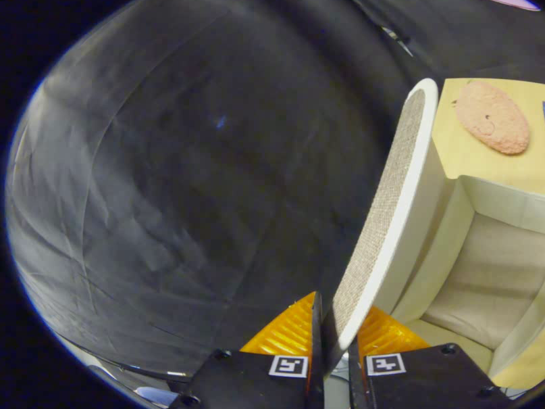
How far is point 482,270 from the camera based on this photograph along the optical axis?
0.231 m

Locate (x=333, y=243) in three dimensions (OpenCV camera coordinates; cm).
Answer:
(15.0, 11.3, 53.2)

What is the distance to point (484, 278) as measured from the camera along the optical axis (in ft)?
0.730

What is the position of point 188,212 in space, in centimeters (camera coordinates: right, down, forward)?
(-16.1, 1.6, 40.1)

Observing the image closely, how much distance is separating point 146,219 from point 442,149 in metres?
0.667

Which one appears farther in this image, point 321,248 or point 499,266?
point 321,248

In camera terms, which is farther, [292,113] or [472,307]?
[292,113]

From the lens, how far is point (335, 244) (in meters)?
0.533

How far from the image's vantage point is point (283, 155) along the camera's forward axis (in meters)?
0.440

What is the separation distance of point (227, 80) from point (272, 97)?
0.100 meters

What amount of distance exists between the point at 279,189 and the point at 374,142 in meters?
0.275

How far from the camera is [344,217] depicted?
1.719ft

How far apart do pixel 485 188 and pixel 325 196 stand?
1.117 feet

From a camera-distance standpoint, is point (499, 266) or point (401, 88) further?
point (401, 88)

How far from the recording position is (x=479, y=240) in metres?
0.251

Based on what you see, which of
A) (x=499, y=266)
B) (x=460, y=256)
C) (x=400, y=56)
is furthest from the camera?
(x=400, y=56)

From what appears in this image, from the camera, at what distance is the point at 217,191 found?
0.415 metres

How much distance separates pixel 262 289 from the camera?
492 millimetres

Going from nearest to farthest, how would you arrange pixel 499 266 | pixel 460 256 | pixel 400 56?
pixel 499 266 < pixel 460 256 < pixel 400 56

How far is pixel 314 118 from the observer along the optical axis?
1.421 feet

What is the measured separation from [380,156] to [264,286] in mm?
473

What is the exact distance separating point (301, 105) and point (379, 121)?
0.217 metres

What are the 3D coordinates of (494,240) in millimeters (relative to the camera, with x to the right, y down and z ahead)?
(361, 69, 224)
